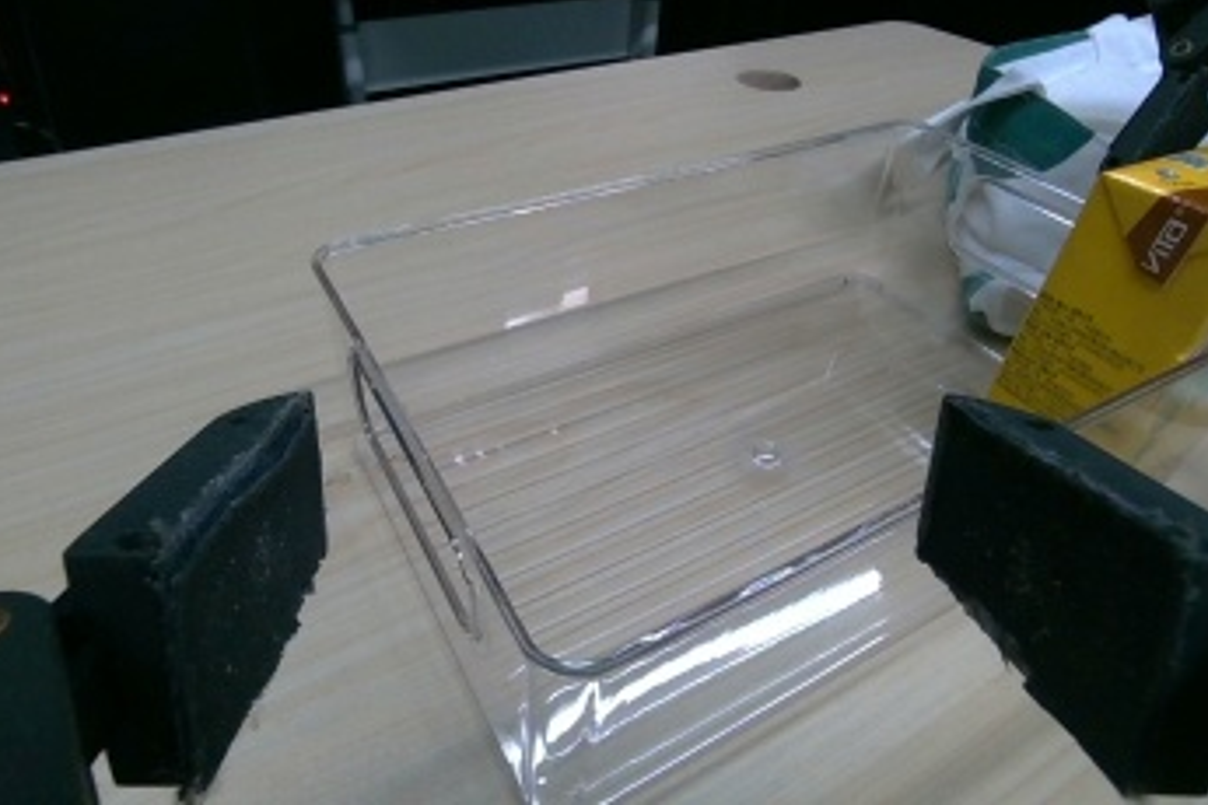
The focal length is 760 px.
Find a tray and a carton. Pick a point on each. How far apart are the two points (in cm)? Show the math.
Tray: at (663, 348), depth ≈ 33.0 cm
Carton: at (1171, 271), depth ≈ 19.6 cm
Difference across the image ≈ 11.5 cm
Depth difference = 33.0 - 19.6 = 13.4 cm
Distance = √(difference across the image² + depth difference²) = √(11.5² + 13.4²) = 17.7 cm
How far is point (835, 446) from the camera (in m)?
0.29
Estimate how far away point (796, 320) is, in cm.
34.7
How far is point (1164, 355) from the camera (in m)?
0.21
